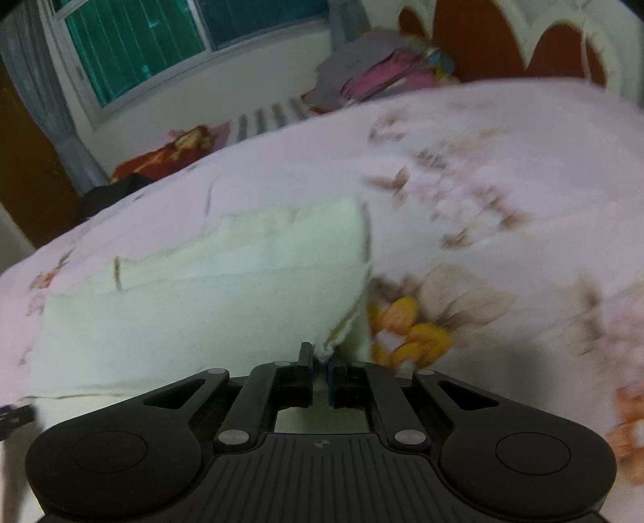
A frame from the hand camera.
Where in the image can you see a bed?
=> (502, 141)
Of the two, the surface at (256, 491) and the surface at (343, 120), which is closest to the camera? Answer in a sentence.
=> The surface at (256, 491) is nearer.
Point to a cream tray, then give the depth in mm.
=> I don't see a cream tray.
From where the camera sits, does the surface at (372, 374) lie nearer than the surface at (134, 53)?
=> Yes.
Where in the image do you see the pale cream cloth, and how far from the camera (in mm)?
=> (193, 305), 220 millimeters
